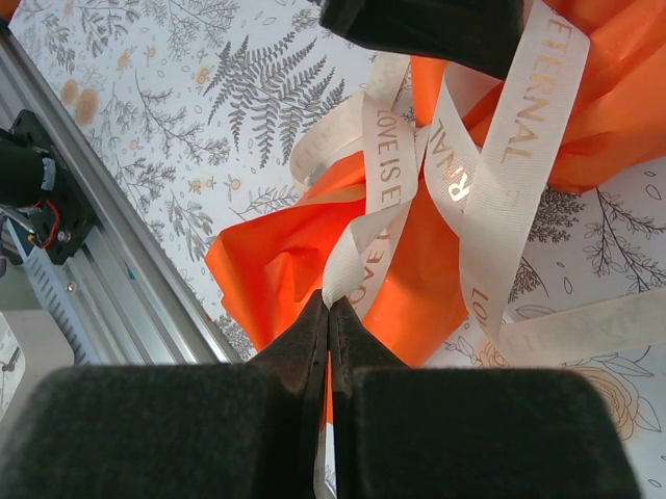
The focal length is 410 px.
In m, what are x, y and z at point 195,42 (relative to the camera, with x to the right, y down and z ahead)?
(-0.123, -0.181, 0.358)

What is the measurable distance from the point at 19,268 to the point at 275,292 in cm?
39.0

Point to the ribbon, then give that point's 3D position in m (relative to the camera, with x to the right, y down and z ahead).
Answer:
[388, 177], at (0.024, -0.032, 0.183)

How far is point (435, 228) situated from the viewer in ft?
0.61

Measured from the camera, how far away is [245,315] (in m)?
0.23

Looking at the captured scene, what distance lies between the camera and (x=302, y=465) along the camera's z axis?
64mm

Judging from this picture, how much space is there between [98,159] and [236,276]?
0.28m

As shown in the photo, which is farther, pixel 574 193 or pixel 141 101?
pixel 141 101

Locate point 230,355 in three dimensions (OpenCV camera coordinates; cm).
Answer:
(-7.8, 8.0, 30.5)

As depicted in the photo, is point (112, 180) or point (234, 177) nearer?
point (234, 177)

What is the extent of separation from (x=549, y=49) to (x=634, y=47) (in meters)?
0.03

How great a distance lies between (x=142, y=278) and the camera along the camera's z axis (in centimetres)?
35.9

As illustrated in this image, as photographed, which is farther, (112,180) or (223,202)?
(112,180)

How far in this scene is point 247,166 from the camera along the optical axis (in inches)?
12.42

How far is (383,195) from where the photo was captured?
0.18m

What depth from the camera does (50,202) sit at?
41.5 cm

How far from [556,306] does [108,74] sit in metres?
0.45

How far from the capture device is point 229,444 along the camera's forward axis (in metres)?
0.03
